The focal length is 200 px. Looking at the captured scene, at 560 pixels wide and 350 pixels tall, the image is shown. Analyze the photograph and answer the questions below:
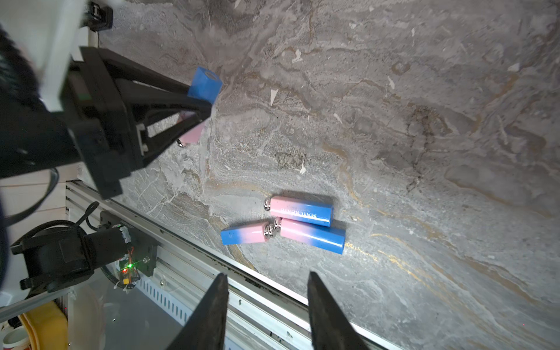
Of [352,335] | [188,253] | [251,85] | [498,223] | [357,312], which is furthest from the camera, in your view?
[188,253]

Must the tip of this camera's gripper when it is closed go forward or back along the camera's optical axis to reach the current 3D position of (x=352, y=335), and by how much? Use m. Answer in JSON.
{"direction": "back", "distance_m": 0.036}

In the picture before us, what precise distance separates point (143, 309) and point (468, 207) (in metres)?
0.55

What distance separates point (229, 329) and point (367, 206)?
0.27 m

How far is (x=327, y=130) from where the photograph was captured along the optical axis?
218 mm

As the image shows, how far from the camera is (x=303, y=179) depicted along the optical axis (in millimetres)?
235

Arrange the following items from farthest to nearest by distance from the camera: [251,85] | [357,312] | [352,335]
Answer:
[251,85] > [357,312] > [352,335]

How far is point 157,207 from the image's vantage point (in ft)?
1.20

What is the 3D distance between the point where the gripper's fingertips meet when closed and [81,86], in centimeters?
14.1

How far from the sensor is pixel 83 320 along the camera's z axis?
0.54 metres

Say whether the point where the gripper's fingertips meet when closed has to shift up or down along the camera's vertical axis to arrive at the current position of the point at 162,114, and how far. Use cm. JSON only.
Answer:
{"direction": "up", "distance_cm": 9.1}

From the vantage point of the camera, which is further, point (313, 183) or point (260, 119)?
point (260, 119)

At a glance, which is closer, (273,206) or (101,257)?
(273,206)

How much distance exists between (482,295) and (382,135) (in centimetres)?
15.3

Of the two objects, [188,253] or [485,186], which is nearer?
[485,186]

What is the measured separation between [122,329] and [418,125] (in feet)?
2.18

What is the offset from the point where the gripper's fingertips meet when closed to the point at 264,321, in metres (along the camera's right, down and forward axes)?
(-0.007, 0.143, 0.176)

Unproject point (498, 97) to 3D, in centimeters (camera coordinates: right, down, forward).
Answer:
(18.4, -5.6, 15.7)

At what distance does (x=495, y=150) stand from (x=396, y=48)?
0.379ft

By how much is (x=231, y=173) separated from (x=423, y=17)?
0.841 feet

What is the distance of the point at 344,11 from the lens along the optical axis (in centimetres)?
20.4

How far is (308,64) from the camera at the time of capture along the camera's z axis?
0.22 meters

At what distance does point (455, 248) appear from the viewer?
174mm

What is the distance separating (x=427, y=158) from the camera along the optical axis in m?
0.18

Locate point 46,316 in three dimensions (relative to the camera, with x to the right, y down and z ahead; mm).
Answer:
(-627, 382, 552)

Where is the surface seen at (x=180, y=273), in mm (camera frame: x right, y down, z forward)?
(-157, 167, 348)

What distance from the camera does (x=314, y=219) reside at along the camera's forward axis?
20.9 centimetres
